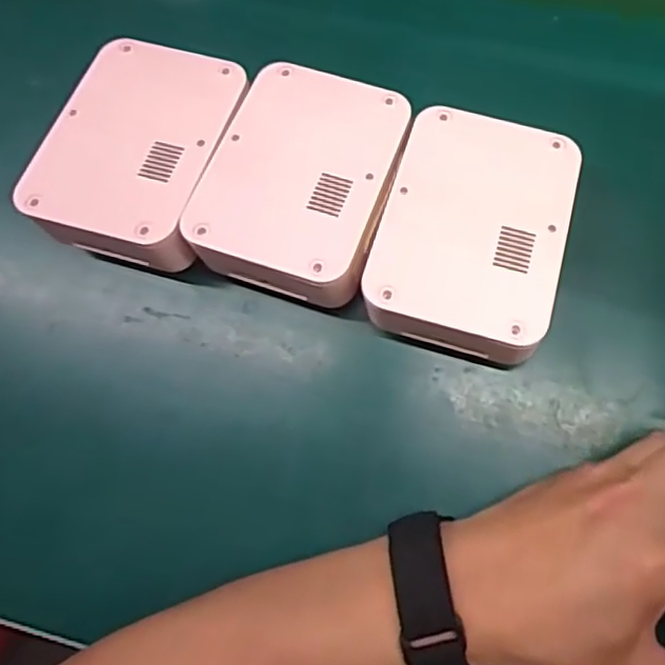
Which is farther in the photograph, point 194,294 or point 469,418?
point 194,294

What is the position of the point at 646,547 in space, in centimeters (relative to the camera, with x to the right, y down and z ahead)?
(12.8, 8.4, 27.4)

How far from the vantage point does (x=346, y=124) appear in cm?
37.1

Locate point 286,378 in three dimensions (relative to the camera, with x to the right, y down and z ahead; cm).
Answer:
(-2.4, 2.2, 40.4)

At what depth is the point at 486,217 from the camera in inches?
13.54

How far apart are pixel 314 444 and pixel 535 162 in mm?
201

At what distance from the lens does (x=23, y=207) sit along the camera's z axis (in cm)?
37.9

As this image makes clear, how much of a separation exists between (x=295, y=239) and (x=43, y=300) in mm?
190

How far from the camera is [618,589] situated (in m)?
0.28

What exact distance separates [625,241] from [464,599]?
22.5 cm

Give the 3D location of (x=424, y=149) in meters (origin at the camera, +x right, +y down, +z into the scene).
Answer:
(0.052, -0.105, 0.358)

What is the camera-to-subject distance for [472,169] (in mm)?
352

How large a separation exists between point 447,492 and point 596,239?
0.17 metres

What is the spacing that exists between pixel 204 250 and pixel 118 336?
0.09m

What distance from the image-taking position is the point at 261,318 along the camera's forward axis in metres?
0.41

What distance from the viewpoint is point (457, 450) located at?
383 millimetres

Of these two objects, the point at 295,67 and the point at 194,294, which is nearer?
the point at 295,67

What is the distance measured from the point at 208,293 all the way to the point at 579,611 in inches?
10.43

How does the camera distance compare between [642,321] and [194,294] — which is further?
[194,294]

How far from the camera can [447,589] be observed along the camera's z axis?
0.30 m

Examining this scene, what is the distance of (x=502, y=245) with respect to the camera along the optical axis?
339 mm
